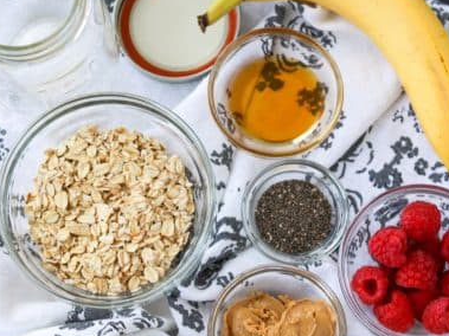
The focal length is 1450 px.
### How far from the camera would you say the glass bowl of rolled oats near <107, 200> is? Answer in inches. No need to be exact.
35 in.

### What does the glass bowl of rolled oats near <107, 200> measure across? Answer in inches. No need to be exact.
5 in.

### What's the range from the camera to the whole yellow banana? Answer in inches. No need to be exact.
35 in.

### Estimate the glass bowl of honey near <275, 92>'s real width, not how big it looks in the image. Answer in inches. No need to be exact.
3 in.

